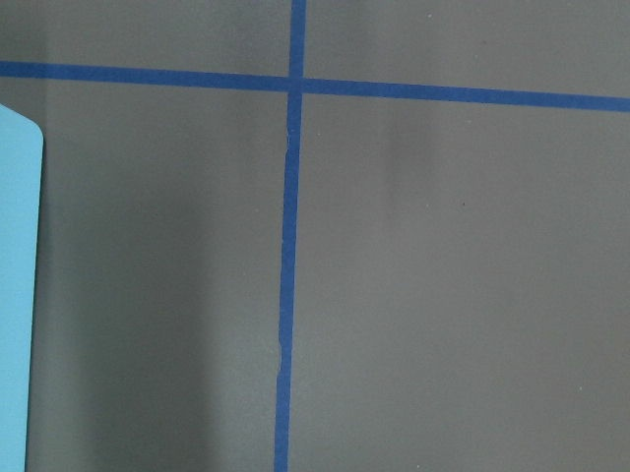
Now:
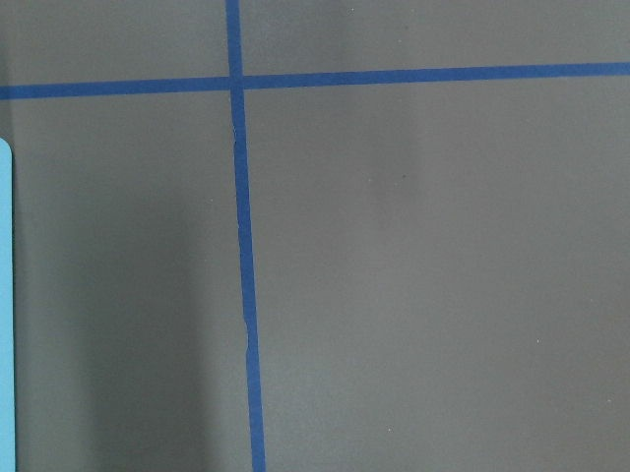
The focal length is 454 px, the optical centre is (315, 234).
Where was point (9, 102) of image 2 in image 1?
[44, 82]
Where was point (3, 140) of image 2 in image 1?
[34, 123]
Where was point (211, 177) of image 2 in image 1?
[258, 185]
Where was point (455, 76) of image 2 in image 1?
[528, 101]
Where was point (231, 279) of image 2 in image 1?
[270, 296]
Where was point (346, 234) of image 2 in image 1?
[395, 259]
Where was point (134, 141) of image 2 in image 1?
[178, 137]
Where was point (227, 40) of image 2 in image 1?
[290, 37]
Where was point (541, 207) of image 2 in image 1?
[601, 250]
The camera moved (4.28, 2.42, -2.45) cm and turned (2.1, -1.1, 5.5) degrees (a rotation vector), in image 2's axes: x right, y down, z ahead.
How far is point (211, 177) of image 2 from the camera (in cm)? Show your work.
In image 1: (258, 185)
Lens distortion: small
Without the rotation = (258, 185) rotated by (-2.1, 1.1, -5.5) degrees = (263, 207)
Shift in x = 263 - 211 = 52 px
Pixels from centre = 263 - 315 = -52 px
Depth = (focal length * move right - pixels from centre * move ahead) / shift = (454 * 4.28 - (-52) * (-2.45)) / 52 = (1943.12 - 127.4) / 52 = 1815.72 / 52 = 34.9 cm
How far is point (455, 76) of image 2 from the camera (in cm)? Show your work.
In image 1: (528, 101)
Lens distortion: small
Without the rotation = (528, 101) rotated by (-2.1, 1.1, -5.5) degrees = (523, 98)
Shift in x = 523 - 455 = 68 px
Pixels from centre = 523 - 315 = 208 px
Depth = (focal length * move right - pixels from centre * move ahead) / shift = (454 * 4.28 - 208 * (-2.45)) / 68 = (1943.12 - (-509.6)) / 68 = 2452.72 / 68 = 36.1 cm
